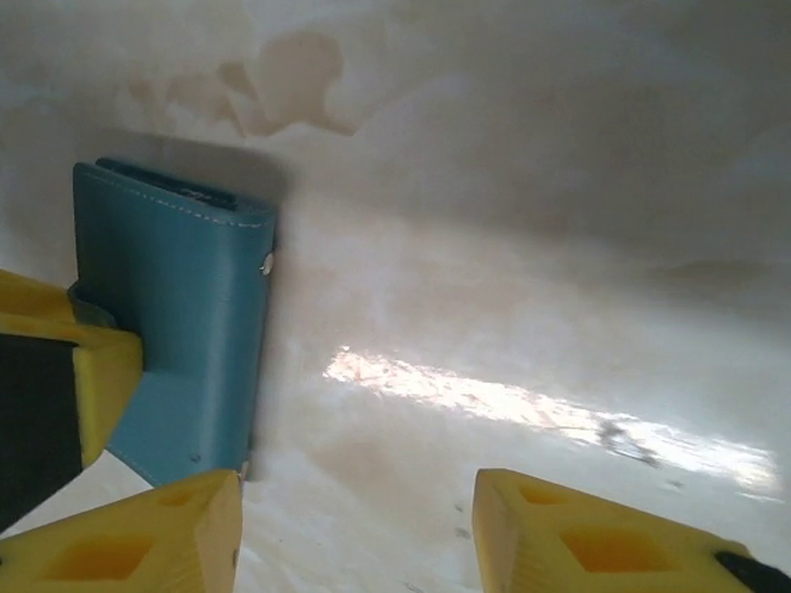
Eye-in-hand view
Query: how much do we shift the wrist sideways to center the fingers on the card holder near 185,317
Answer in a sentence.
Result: I'd say 49 millimeters to the left.
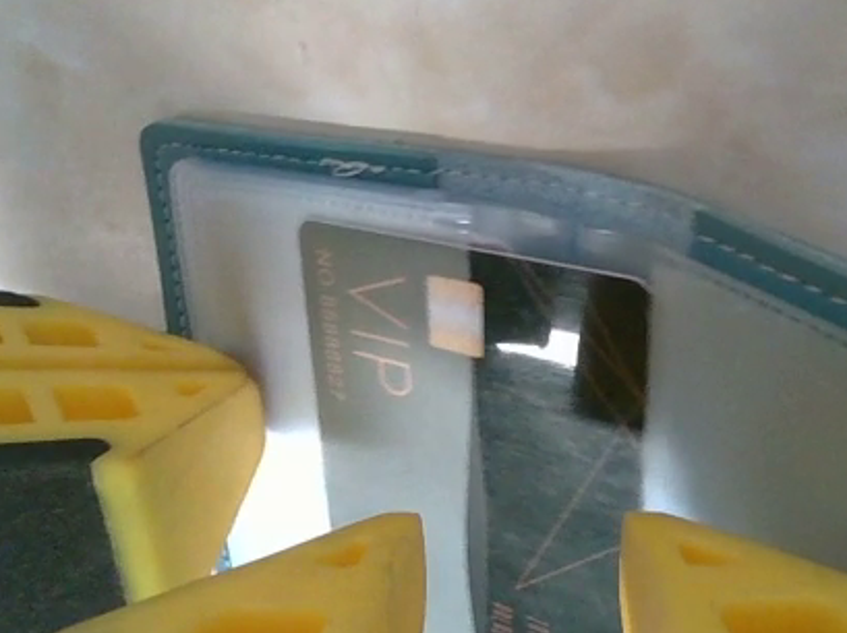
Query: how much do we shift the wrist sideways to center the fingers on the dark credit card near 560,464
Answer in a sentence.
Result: I'd say 5 millimeters to the right.
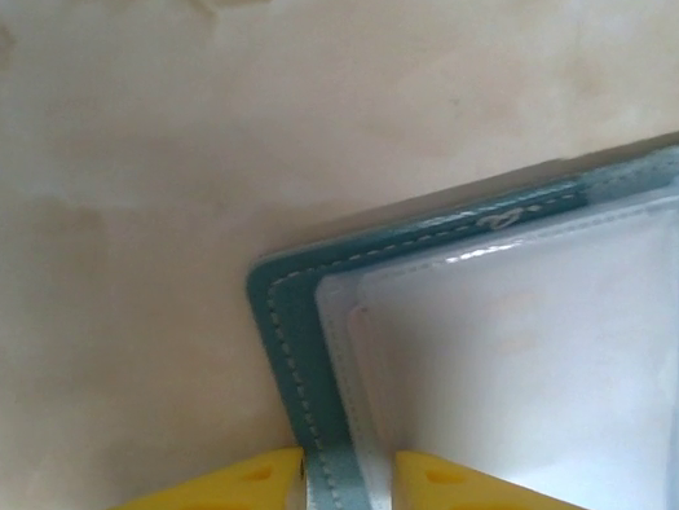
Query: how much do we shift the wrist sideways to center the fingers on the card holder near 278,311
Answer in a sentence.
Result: I'd say 12 millimeters to the left.
